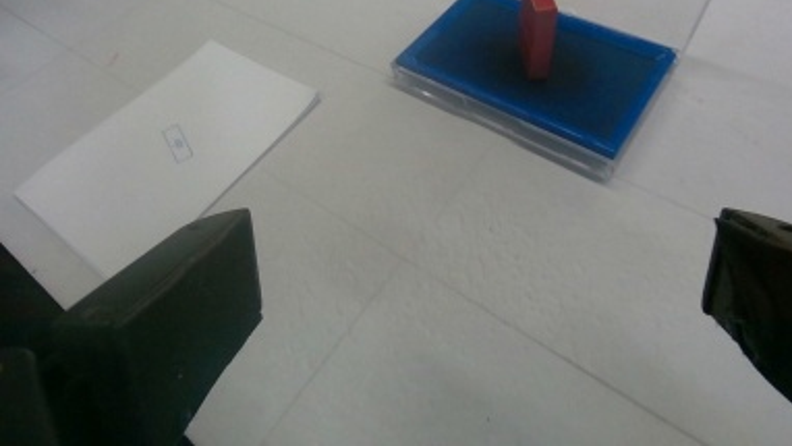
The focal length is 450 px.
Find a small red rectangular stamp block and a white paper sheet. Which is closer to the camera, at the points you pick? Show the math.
Small red rectangular stamp block: at (538, 11), depth ≈ 20.8 cm
White paper sheet: at (142, 175), depth ≈ 25.0 cm
Compare the depths: 20.8 < 25.0
Closer: small red rectangular stamp block
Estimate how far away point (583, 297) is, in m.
0.193
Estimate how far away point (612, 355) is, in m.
0.180
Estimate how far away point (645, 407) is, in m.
0.169
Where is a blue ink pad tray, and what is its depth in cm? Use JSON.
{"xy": [569, 115], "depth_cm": 22.6}
